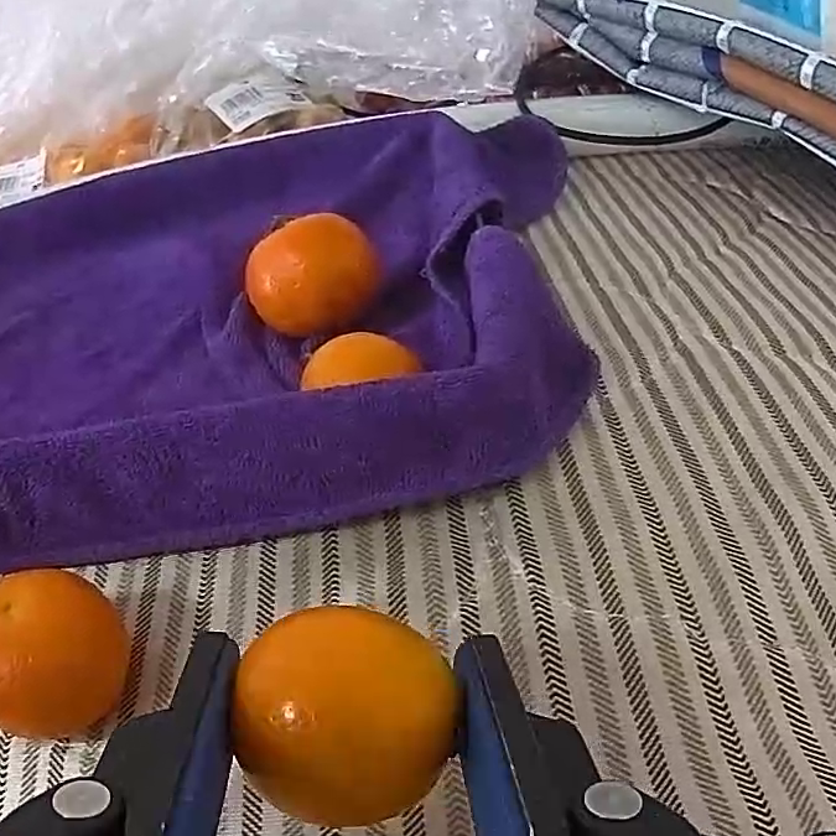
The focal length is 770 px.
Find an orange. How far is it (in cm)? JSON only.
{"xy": [342, 716], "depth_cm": 10.1}
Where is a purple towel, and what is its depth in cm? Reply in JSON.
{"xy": [100, 398], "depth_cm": 25.1}
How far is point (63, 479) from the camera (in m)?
0.18
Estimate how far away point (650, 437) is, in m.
0.19
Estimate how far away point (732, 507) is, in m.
0.17
